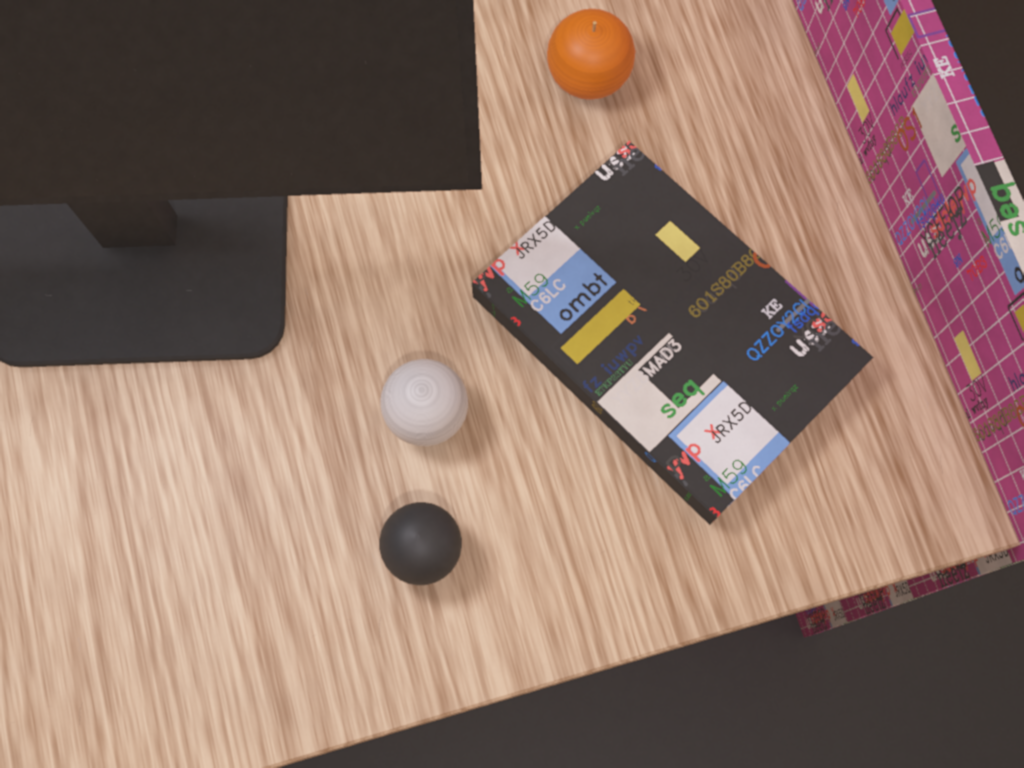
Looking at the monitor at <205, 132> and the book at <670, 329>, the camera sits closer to the monitor.
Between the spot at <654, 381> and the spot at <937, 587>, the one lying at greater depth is the spot at <937, 587>.
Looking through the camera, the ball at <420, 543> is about seventy-seven centimetres away.
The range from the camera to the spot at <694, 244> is eighty-six centimetres.
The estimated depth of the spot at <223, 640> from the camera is eighty centimetres.
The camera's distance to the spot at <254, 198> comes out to eighty-nine centimetres.
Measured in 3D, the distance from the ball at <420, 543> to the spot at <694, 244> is thirty centimetres.
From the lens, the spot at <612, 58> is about eighty-eight centimetres away.
